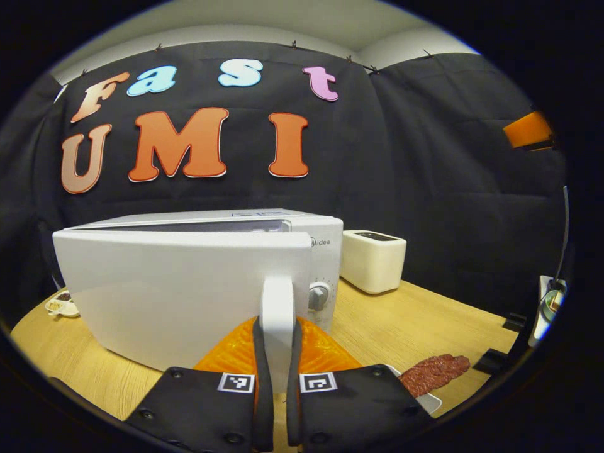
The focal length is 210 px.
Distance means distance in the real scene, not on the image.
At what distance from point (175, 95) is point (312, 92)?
1.997ft

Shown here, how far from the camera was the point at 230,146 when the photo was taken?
25.61 inches

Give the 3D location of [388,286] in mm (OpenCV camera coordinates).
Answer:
(236, 177, 482)

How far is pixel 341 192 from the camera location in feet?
2.804

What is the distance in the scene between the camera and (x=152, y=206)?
56.9cm

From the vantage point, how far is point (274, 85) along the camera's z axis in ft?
2.228

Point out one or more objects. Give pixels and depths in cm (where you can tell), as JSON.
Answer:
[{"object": "partly open white microwave oven", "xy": [185, 295], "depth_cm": 12.7}, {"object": "wooden table", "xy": [423, 321], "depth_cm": 32.4}, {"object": "reddish meat", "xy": [435, 372]}]

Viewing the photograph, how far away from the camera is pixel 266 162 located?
2.358ft

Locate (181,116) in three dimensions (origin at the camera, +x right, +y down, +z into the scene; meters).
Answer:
(-0.430, -0.482, 0.547)

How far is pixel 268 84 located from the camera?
0.667m

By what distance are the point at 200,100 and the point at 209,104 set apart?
0.141 ft

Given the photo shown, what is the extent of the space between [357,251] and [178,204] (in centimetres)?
61.1

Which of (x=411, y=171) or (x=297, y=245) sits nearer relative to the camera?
(x=297, y=245)

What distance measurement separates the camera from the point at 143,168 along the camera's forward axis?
1.724 ft

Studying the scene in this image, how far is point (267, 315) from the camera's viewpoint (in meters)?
0.107

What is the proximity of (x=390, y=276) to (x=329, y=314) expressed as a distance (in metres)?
0.281

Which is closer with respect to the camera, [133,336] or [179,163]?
[133,336]

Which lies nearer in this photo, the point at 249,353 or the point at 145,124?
the point at 249,353
